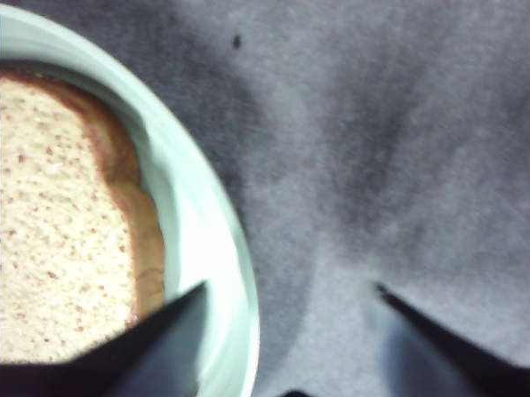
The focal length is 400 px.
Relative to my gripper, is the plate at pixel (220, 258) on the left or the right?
Left.
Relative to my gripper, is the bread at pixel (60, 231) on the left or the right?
Left.
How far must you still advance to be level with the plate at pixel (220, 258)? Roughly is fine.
30 mm.
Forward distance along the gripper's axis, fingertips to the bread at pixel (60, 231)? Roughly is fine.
33 mm.
